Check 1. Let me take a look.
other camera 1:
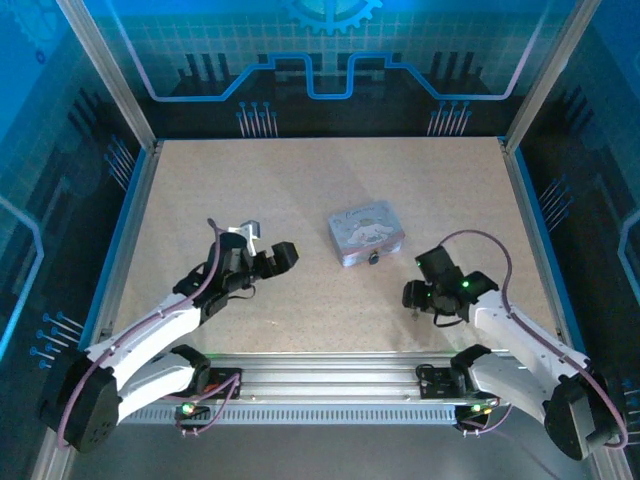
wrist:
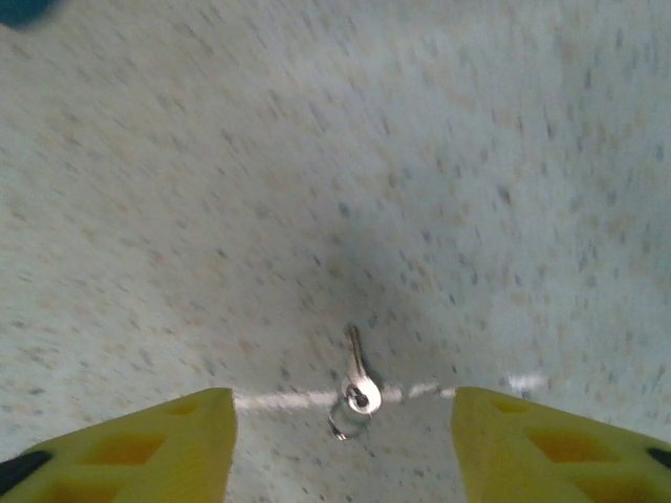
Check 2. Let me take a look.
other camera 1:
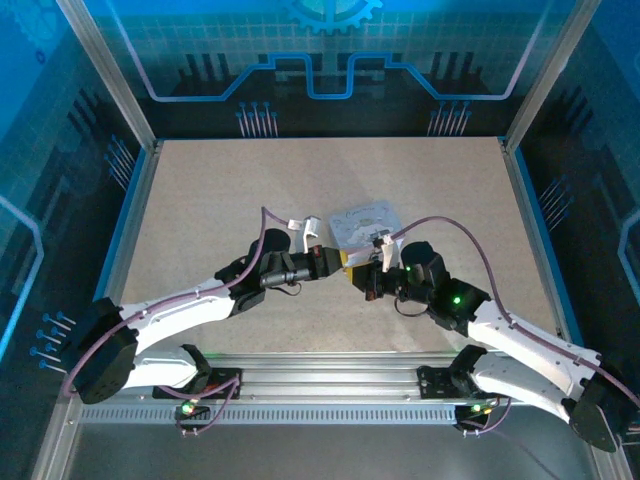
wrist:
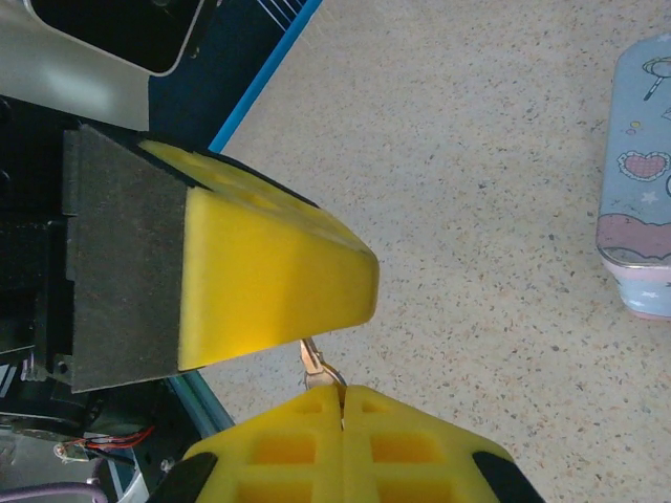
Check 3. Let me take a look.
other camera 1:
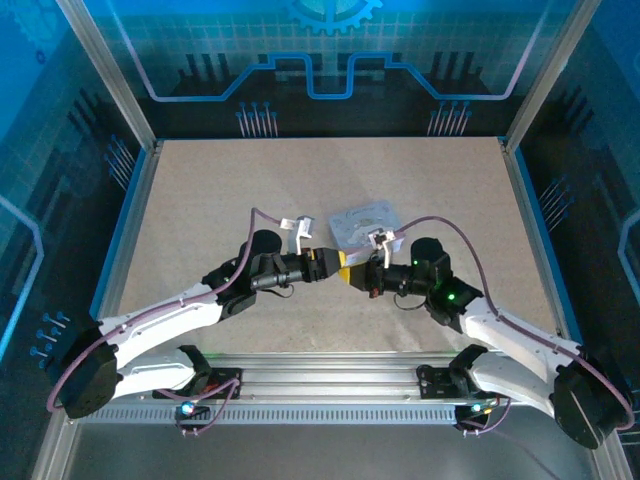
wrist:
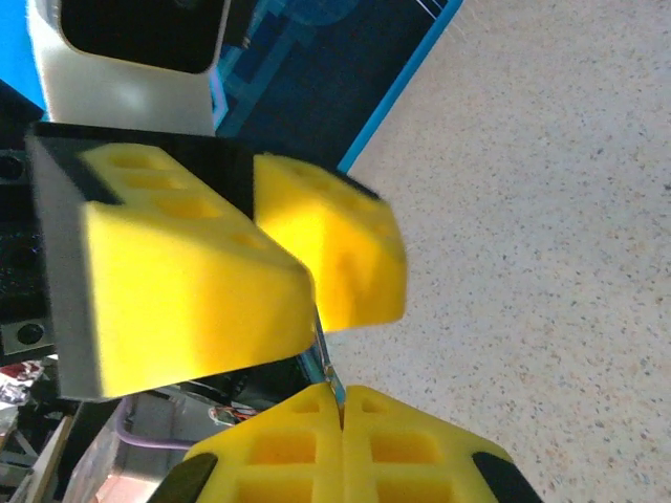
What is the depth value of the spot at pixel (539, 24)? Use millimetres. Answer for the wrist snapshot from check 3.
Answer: 444 mm.
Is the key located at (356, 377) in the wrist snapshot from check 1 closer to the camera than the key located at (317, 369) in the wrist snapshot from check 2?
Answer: No.
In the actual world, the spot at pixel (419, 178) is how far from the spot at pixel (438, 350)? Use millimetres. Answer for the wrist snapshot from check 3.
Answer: 225 mm.
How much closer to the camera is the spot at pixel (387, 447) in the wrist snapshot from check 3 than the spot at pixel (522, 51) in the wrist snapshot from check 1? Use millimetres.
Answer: 48 mm.
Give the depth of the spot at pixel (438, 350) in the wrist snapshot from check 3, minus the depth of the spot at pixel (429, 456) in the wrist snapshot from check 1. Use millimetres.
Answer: 198 mm.
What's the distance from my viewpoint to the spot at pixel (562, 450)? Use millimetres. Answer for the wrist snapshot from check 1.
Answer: 73 mm.
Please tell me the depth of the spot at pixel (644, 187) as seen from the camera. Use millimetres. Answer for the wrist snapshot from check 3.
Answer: 269 mm.
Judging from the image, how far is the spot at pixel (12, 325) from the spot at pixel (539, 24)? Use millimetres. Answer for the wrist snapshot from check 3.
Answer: 531 mm.
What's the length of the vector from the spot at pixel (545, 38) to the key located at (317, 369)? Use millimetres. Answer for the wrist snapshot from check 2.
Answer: 378 mm.
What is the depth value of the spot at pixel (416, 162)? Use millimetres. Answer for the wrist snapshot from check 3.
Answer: 511 mm.
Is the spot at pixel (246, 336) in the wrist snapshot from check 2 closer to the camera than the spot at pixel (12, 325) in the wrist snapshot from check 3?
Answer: Yes.
